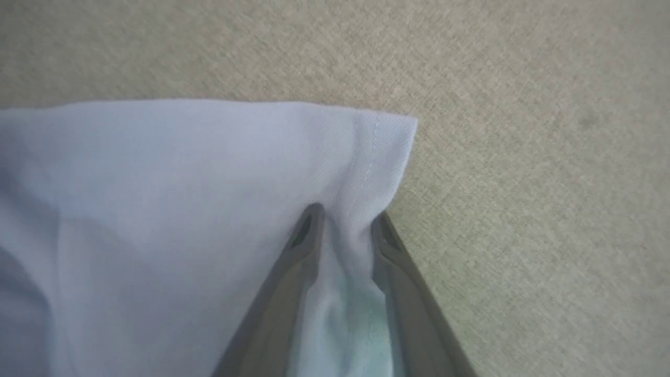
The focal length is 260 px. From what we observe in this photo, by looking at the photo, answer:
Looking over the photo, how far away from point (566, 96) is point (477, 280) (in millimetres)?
84

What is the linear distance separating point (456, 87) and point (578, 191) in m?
0.07

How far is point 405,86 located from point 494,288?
85mm

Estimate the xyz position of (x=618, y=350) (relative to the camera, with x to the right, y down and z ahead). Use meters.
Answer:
(0.131, 0.076, 0.111)

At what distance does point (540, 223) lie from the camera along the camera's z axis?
103 mm

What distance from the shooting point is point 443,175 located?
9.6cm

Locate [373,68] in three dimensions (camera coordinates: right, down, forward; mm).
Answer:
(13, -42, 91)

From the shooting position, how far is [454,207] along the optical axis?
97mm

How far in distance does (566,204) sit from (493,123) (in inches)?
1.86

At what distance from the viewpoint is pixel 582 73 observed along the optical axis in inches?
4.15

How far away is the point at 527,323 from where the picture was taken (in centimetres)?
10.3

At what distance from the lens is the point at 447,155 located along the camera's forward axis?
0.314 ft

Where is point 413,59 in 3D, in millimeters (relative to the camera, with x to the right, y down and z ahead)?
(28, -46, 93)

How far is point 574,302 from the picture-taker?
10.6cm

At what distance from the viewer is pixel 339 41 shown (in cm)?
8.9

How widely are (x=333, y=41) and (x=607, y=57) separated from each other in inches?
4.81

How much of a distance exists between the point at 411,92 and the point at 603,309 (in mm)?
128

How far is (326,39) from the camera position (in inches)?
3.50
